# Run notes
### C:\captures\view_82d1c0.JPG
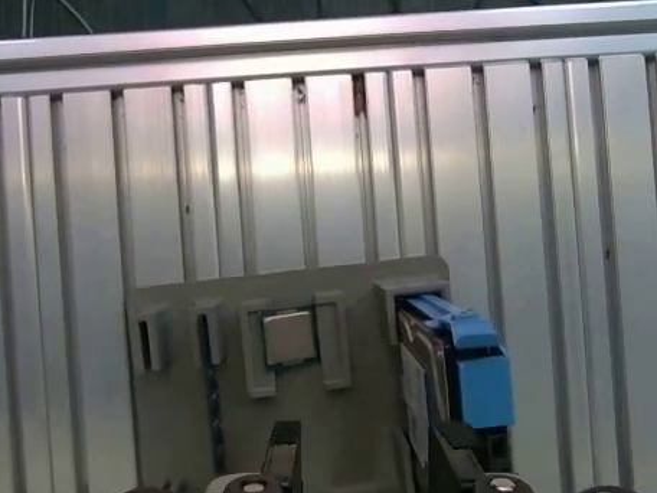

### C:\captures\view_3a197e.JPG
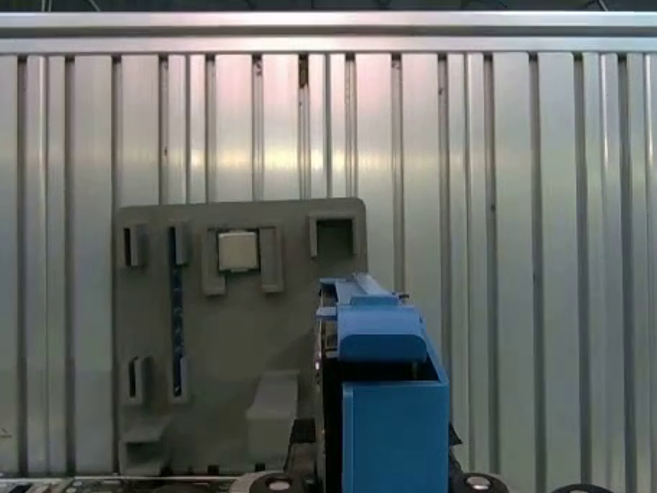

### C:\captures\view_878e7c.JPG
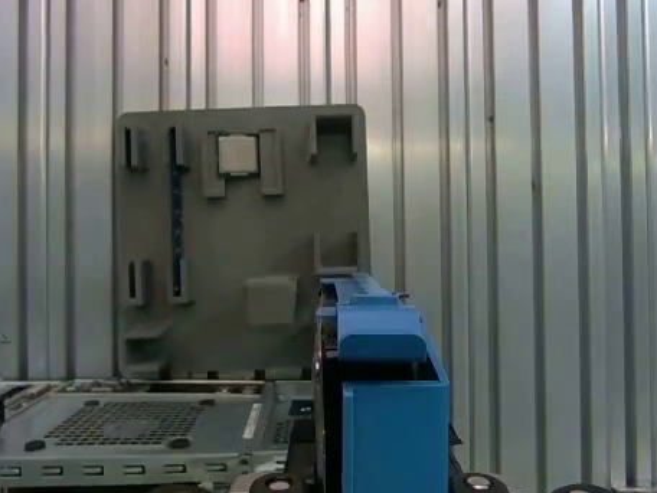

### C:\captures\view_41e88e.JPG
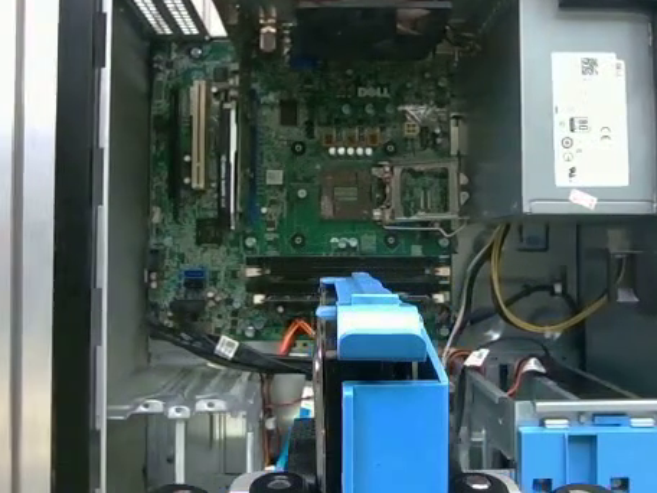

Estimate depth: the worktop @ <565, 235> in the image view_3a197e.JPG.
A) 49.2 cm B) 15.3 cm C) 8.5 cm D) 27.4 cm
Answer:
A
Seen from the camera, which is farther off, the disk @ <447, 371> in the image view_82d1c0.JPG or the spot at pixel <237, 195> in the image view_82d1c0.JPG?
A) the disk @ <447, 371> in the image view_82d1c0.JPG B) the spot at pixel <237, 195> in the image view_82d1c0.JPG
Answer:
B
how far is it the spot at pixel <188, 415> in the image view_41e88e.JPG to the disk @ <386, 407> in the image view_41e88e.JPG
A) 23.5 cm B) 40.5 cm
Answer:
A
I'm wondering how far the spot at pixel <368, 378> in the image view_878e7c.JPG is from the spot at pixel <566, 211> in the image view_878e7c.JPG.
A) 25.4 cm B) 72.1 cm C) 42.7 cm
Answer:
C
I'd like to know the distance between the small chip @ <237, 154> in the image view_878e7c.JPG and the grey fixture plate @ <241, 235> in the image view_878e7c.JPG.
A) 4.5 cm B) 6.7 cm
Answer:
B
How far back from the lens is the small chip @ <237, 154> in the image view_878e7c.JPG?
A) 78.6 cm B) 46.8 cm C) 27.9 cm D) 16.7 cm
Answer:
B
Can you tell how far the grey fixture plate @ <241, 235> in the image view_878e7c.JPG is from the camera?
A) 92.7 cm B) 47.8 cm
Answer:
B
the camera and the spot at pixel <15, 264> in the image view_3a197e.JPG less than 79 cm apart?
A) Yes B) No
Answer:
A
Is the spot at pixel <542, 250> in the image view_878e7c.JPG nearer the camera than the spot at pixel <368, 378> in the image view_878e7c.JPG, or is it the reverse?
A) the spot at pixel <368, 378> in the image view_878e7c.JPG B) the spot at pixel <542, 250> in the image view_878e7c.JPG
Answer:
A
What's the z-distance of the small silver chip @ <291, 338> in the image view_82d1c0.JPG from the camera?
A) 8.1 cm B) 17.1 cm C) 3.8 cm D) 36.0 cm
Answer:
D
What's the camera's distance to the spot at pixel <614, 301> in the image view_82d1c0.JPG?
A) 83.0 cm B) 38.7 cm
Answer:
B
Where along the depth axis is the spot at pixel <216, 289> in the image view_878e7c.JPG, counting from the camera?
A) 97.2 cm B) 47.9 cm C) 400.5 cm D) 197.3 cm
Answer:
B
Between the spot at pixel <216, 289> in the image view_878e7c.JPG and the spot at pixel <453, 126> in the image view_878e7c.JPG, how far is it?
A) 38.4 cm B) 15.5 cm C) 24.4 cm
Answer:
C
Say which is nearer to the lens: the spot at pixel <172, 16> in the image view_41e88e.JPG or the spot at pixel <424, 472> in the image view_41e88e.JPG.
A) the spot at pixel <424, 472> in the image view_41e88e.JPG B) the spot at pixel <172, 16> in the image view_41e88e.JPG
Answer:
A
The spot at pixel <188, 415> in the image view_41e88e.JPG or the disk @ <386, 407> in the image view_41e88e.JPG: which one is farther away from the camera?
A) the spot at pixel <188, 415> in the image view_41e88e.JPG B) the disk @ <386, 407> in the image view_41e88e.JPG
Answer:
A
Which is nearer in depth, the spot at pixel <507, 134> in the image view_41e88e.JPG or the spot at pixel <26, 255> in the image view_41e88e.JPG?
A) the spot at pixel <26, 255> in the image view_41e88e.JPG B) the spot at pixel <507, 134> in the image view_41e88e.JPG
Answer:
B
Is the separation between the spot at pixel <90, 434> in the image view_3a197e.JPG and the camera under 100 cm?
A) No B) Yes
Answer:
B
